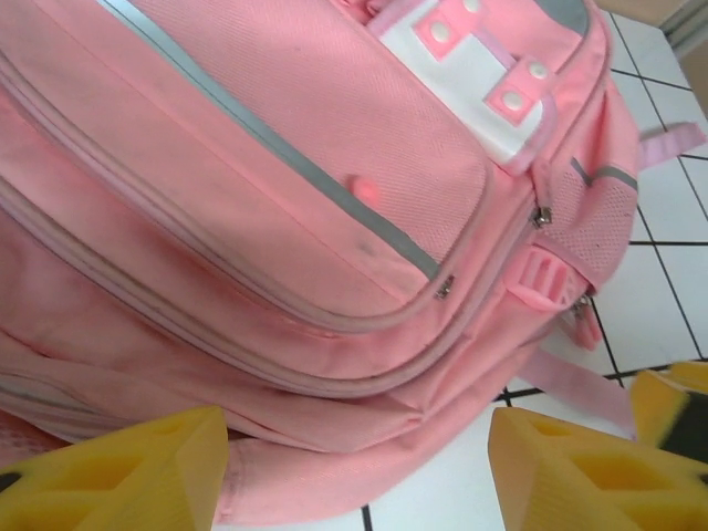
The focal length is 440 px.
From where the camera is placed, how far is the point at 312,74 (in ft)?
0.65

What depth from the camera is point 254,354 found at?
0.17m

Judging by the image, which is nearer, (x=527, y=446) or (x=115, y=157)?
(x=527, y=446)

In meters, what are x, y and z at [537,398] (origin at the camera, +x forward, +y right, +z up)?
(0.264, 0.112, -0.079)

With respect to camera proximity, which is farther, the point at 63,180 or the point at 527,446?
the point at 63,180

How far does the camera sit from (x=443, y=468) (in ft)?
0.74

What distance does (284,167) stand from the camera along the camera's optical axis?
177 millimetres

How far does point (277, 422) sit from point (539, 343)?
0.551ft

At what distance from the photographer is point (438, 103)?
0.23 meters

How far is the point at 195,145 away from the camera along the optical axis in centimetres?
16.4

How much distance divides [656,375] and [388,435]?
12.3cm

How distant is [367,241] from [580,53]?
23.1cm

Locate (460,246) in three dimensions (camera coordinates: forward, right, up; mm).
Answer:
(208, 52, 10)

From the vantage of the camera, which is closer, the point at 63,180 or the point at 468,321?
the point at 63,180

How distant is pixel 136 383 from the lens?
146 mm

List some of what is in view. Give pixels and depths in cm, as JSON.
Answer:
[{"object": "bag", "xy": [289, 188], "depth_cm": 17.4}]

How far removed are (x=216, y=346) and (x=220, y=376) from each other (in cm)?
1.3

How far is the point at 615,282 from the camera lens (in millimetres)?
332
